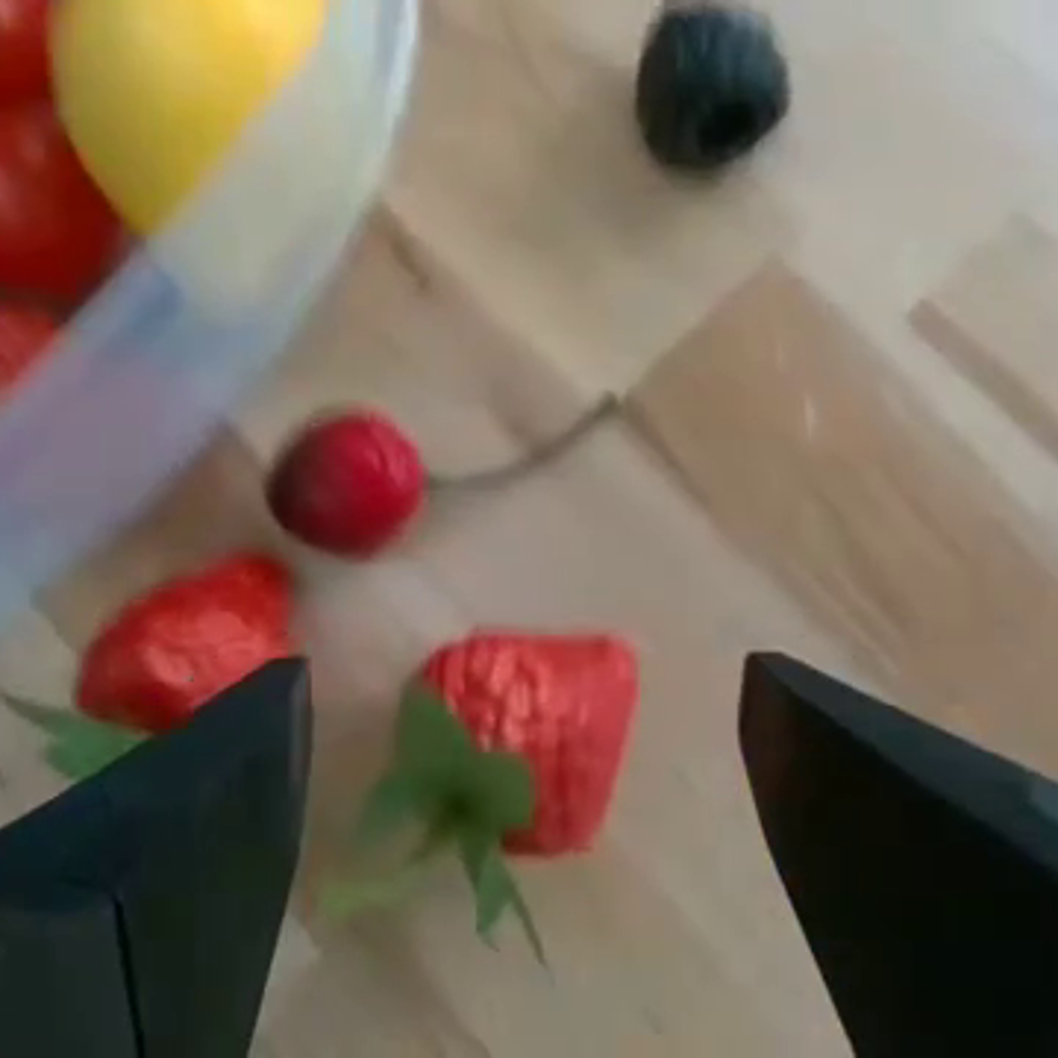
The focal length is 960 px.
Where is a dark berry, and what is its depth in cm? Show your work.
Pixel: (712, 72)
Edges: (639, 88), (789, 88)
Size in pixels = 789 − 639 = 150 px
Real size ≈ 2.2 cm
Distance from the camera = focal length × real size ÷ size in pixels = 960 × 2.2 ÷ 150 = 14.1 cm
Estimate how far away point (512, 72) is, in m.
0.163
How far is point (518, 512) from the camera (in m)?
0.151
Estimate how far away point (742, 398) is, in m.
0.150
